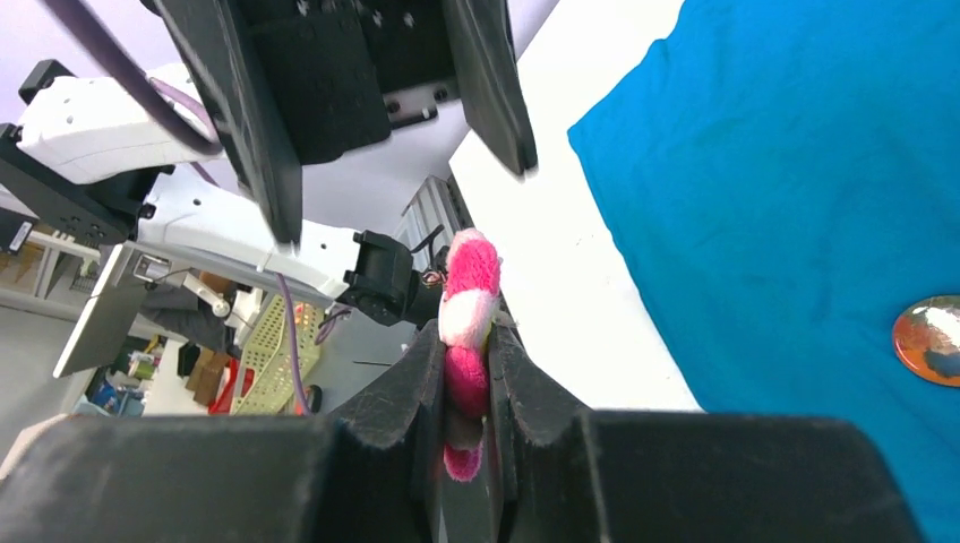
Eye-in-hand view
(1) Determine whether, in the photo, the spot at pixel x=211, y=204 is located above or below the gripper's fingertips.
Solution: above
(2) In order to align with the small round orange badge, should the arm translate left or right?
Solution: right
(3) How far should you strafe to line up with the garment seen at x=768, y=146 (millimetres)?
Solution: right 210
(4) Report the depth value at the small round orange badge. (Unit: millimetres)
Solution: 238
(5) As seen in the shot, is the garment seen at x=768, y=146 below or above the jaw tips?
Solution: above
